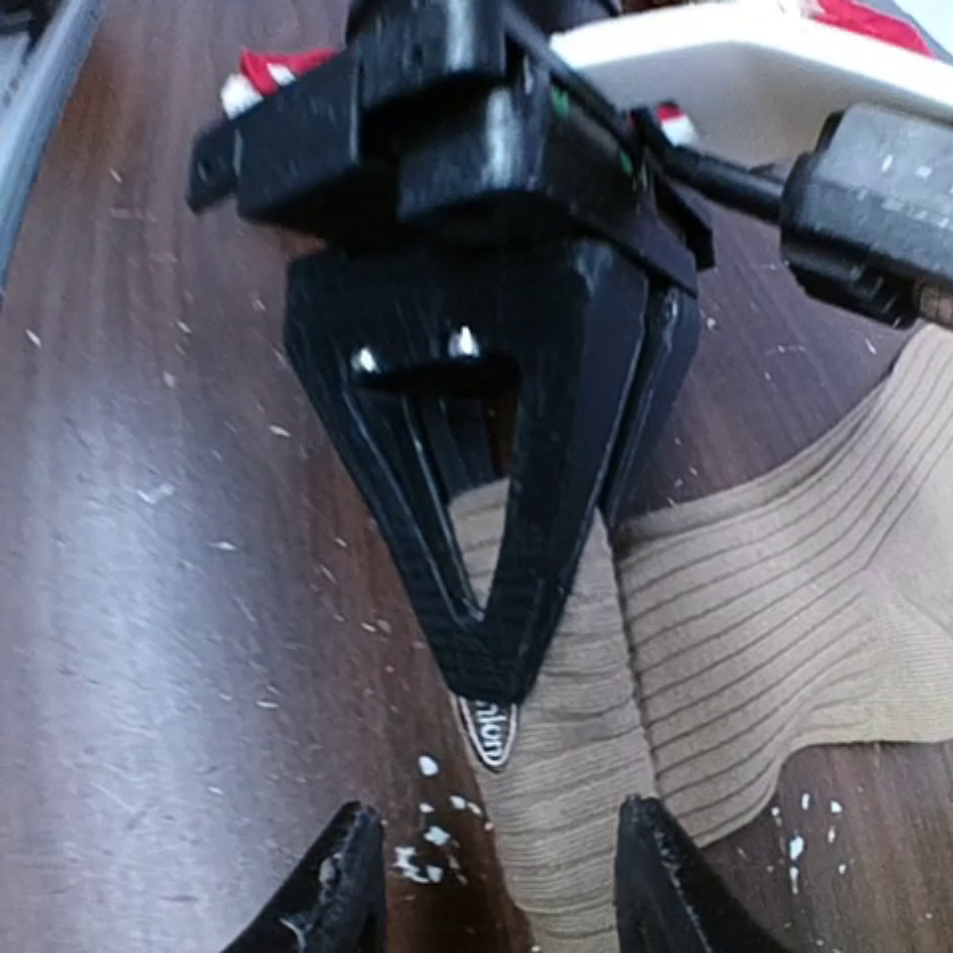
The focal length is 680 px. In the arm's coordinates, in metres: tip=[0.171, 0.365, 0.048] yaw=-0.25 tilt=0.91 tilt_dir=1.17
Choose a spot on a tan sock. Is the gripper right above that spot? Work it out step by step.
Tan sock: pixel (807, 606)
Going straight down, the gripper lands at: (465, 827)
Offset right in the image ≈ 0.091 m
Offset up in the image ≈ 0.049 m
Image right, in the arm's axes = (cos(yaw), sin(yaw)) = (cos(-0.25), sin(-0.25)) = (0.969, -0.247)
Image up, in the arm's axes = (-sin(yaw), cos(yaw)) = (0.247, 0.969)
Move = offset right × image right + offset up × image up = 0.091 × (0.969, -0.247) + 0.049 × (0.247, 0.969) = (0.100, 0.025) m
New position = tip + move = (0.171, 0.365) + (0.100, 0.025) = (0.271, 0.390) m
Length of the move = √(0.100² + 0.025²) = 0.103 m
Lined up (within 0.02 m)? 0.103 ≥ 0.02, so no
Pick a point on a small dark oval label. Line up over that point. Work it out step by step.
Small dark oval label: pixel (489, 723)
Going straight down, the gripper lands at: (465, 827)
Offset right in the image ≈ 0.002 m
Offset up in the image ≈ 0.020 m
Image right, in the arm's axes = (cos(yaw), sin(yaw)) = (cos(-0.25), sin(-0.25)) = (0.969, -0.247)
Image up, in the arm's axes = (-sin(yaw), cos(yaw)) = (0.247, 0.969)
Move = offset right × image right + offset up × image up = 0.002 × (0.969, -0.247) + 0.020 × (0.247, 0.969) = (0.007, 0.019) m
New position = tip + move = (0.171, 0.365) + (0.007, 0.019) = (0.178, 0.384) m
Length of the move = √(0.007² + 0.019²) = 0.02025 m
Lined up before the move (within 0.02 m)? 0.02025 ≥ 0.02, so no
